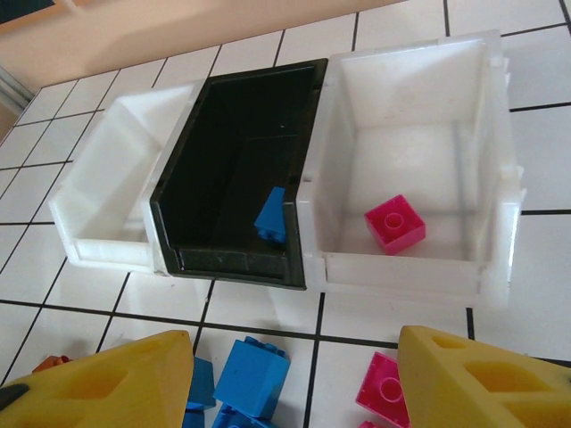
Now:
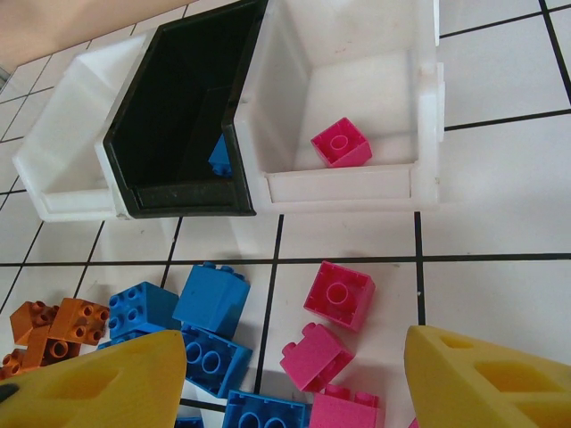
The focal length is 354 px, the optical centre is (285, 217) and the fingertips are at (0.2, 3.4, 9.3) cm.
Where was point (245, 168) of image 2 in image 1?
[302, 247]
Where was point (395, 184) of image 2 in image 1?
[462, 281]
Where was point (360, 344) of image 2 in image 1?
out of view
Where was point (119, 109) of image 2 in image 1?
[167, 164]
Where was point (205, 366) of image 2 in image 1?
out of view
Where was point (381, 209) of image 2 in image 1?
[442, 303]
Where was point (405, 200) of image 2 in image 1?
[470, 298]
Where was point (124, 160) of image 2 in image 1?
[168, 218]
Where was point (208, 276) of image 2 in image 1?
[251, 355]
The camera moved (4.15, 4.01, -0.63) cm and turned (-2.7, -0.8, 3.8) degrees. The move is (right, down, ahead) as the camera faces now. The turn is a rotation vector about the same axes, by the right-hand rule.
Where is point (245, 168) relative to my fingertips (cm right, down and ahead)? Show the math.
Match in image 1: (302, 247)
Lens distortion: small
With the camera's turn undone = (302, 247) rotated by (2.7, 0.8, -3.8) degrees = (308, 229)
Shift in x = 308 - 245 = 63 px
Pixels from centre = 308 - 285 = 23 px
Depth = (focal length * move right - pixels from centre * move ahead) / shift = (354 * 4.15 - 23 * (-0.63)) / 63 = (1469.1 - (-14.49)) / 63 = 1483.59 / 63 = 23.5 cm
Right of the camera = (x - centre x) * depth / focal length = (245 - 285) * 23.5 / 354 = -2.7 cm
Down from the camera = (y - centre y) * depth / focal length = (168 - 217) * 23.5 / 354 = -3.3 cm
From the fingertips = (right, down, depth) - fingertips = (-2.7, -3.3, 23.5) - (0.2, 3.4, 9.3) = (-2.9, -6.7, 14.2) cm
Would the fingertips close on that exact spot? no
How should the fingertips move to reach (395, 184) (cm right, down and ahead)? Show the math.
Match in image 1: (462, 281)
Lens distortion: small
With the camera's turn undone = (462, 281) rotated by (2.7, 0.8, -3.8) degrees = (470, 252)
Shift in x = 470 - 395 = 75 px
Pixels from centre = 470 - 285 = 185 px
Depth = (focal length * move right - pixels from centre * move ahead) / shift = (354 * 4.15 - 185 * (-0.63)) / 75 = (1469.1 - (-116.55)) / 75 = 1585.65 / 75 = 21.1 cm
Right of the camera = (x - centre x) * depth / focal length = (395 - 285) * 21.1 / 354 = 6.6 cm
Down from the camera = (y - centre y) * depth / focal length = (184 - 217) * 21.1 / 354 = -2.0 cm
From the fingertips = (right, down, depth) - fingertips = (6.6, -2.0, 21.1) - (0.2, 3.4, 9.3) = (6.4, -5.4, 11.8) cm
Would the fingertips close on that exact spot? no
